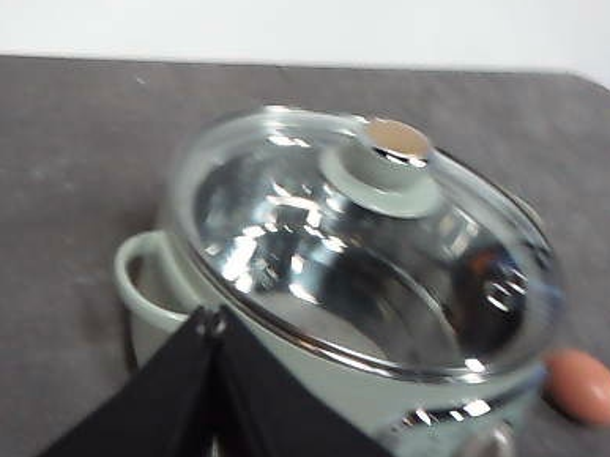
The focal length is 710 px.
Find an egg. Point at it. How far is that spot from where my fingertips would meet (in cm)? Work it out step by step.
Where the fingertips would meet: at (211, 329), depth ≈ 13.3 cm
Egg: at (587, 386), depth ≈ 50.8 cm
Forward = object depth - fingertip depth = 50.8 - 13.3 = 37.5 cm
Right of the fingertips ≈ 26.5 cm
Down from the fingertips ≈ 11.6 cm
Total distance = √(forward² + right² + down²) = √(37.5² + 26.5² + 11.6²) = 47.4 cm
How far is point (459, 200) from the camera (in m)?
0.498
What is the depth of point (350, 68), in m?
0.951
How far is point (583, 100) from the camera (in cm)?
105.2
